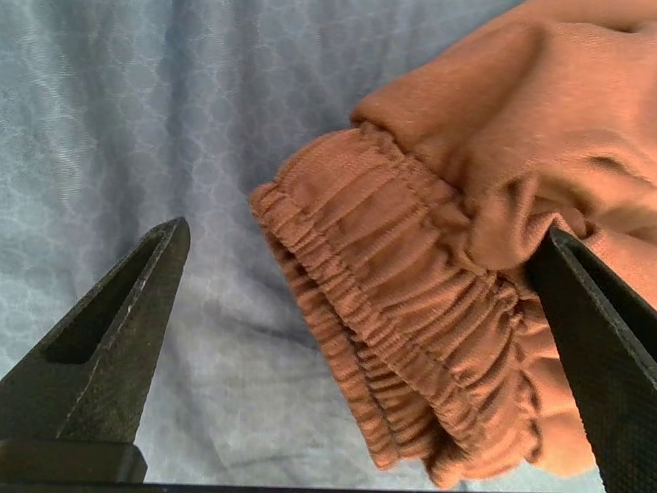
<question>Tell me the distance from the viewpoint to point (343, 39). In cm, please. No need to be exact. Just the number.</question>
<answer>15</answer>
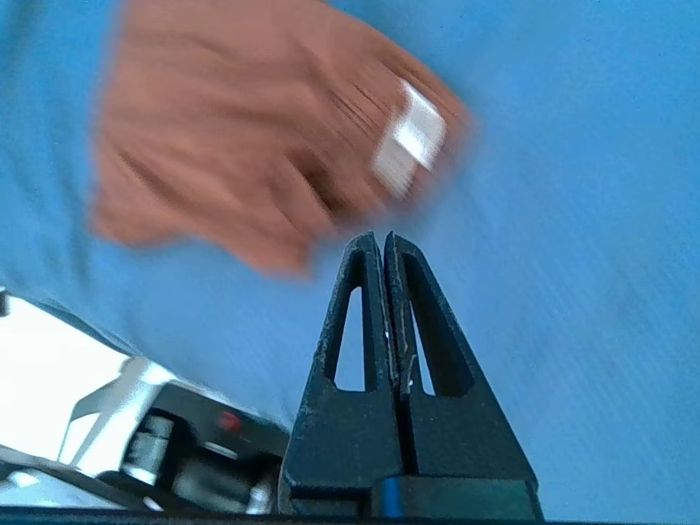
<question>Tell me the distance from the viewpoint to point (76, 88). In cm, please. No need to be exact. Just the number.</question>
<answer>44</answer>
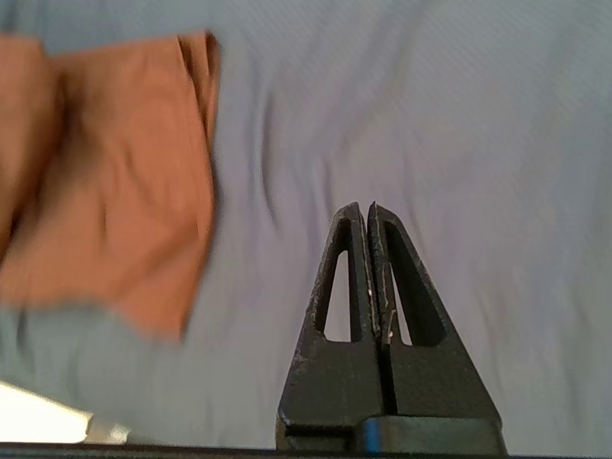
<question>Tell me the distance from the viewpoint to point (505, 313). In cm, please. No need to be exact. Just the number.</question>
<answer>31</answer>
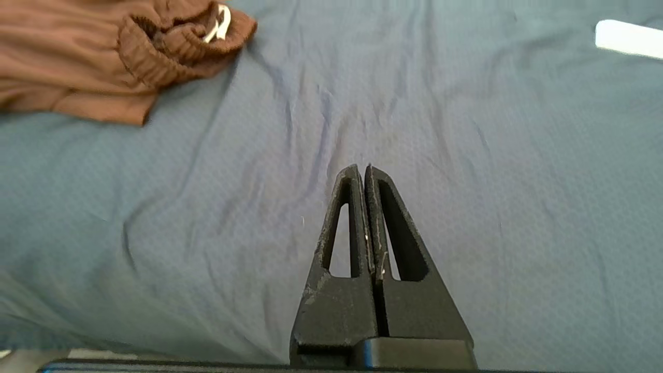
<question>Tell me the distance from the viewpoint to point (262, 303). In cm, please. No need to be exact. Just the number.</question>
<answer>28</answer>
